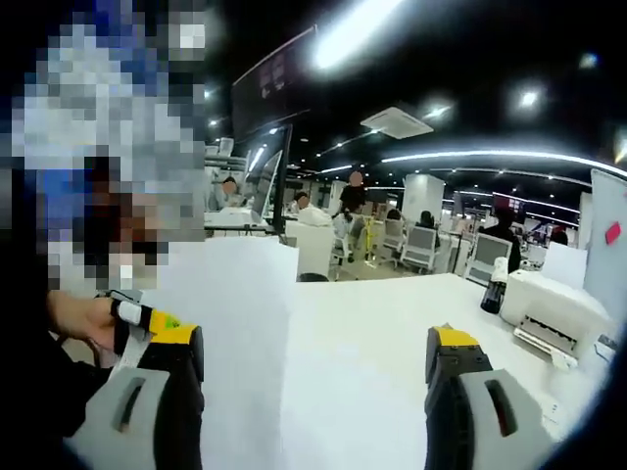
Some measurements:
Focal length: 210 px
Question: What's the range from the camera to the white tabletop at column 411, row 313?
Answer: 1.5 feet.

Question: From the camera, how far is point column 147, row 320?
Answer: 0.5 feet.

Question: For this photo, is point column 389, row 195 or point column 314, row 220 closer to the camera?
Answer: Point column 314, row 220.

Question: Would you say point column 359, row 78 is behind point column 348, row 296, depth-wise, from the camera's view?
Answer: Yes.

